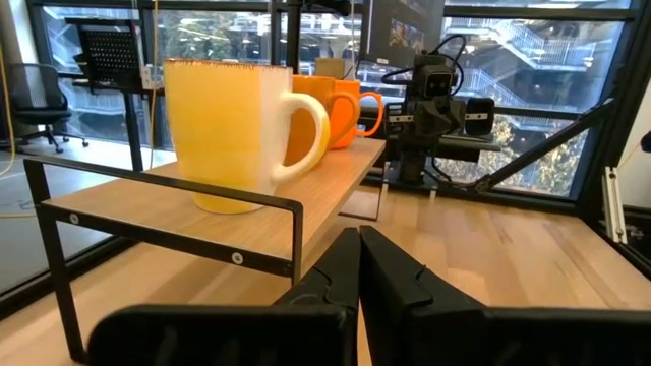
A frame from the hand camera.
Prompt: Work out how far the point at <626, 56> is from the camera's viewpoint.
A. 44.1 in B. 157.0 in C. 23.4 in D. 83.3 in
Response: C.

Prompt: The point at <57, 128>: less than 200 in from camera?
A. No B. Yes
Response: B.

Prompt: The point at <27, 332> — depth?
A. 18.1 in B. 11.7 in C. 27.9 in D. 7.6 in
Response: B.

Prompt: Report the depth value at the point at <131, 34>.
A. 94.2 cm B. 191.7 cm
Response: B.

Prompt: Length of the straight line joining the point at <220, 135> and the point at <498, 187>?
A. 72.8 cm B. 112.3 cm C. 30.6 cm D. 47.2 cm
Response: A.

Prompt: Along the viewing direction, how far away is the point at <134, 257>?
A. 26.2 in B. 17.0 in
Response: B.

